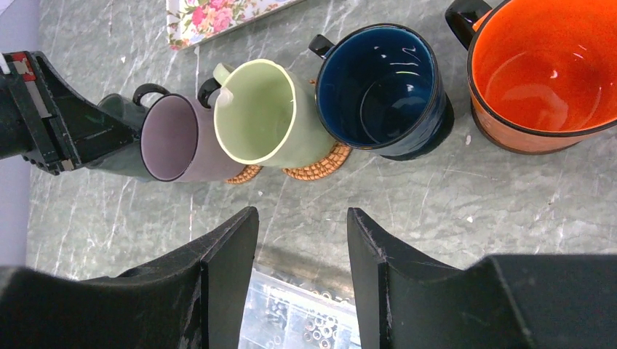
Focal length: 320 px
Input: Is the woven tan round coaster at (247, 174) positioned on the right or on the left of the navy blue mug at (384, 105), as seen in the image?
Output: Left
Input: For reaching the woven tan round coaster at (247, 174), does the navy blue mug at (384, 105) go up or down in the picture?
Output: Down
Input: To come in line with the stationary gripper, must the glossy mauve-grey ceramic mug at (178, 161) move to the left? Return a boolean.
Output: False
